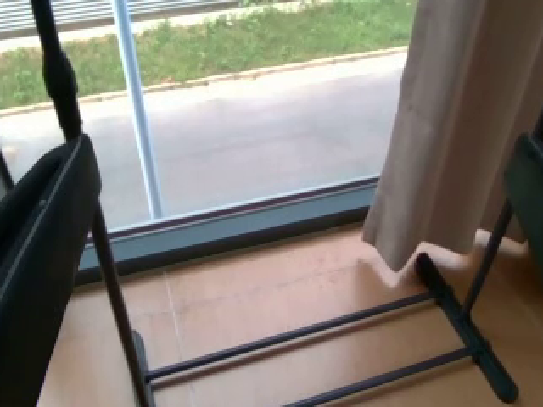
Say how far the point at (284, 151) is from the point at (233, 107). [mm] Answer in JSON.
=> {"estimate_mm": 209}
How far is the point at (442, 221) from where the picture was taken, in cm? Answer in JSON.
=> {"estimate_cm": 137.8}
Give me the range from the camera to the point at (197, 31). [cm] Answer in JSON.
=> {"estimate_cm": 116.4}
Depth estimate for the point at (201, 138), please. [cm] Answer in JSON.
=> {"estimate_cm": 135.6}
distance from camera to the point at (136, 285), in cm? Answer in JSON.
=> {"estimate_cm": 141.5}
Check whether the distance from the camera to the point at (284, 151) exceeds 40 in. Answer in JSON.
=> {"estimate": true}
